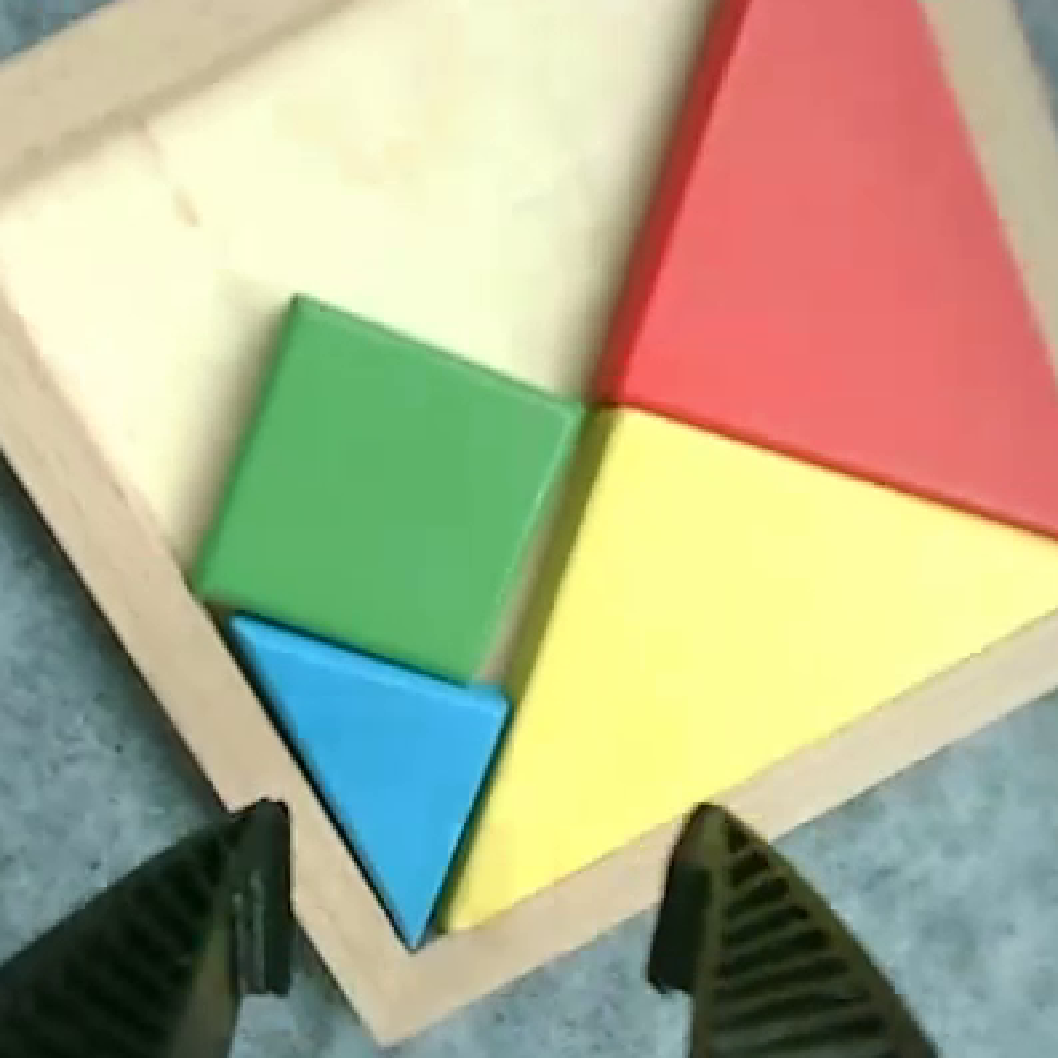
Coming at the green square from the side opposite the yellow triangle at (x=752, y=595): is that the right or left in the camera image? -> left
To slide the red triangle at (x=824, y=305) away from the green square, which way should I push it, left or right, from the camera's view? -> right
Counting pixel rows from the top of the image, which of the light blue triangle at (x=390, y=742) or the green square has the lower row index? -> the green square
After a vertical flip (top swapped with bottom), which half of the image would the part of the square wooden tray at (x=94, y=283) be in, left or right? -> left
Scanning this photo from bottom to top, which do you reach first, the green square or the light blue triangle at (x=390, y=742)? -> the light blue triangle
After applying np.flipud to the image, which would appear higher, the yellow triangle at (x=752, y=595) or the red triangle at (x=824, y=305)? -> the yellow triangle
